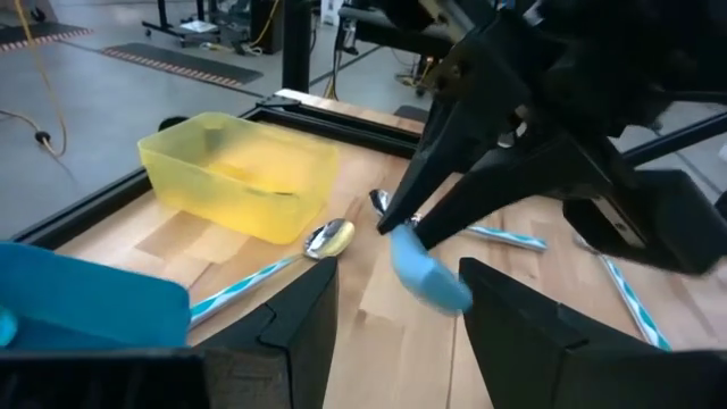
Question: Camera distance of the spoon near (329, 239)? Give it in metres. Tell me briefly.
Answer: The spoon near (329, 239) lies at roughly 0.371 metres from the camera.

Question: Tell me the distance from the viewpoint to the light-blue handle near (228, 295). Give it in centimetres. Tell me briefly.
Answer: The light-blue handle near (228, 295) has a depth from the camera of 30.0 centimetres.

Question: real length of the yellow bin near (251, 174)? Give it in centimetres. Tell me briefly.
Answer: Judging from the image, the yellow bin near (251, 174) is about 20.0 centimetres long.

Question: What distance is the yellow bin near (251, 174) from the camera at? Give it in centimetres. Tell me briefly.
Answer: From the lens, the yellow bin near (251, 174) is about 47.5 centimetres away.

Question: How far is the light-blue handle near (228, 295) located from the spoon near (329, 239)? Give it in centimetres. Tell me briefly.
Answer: The light-blue handle near (228, 295) and the spoon near (329, 239) are 11.2 centimetres apart.

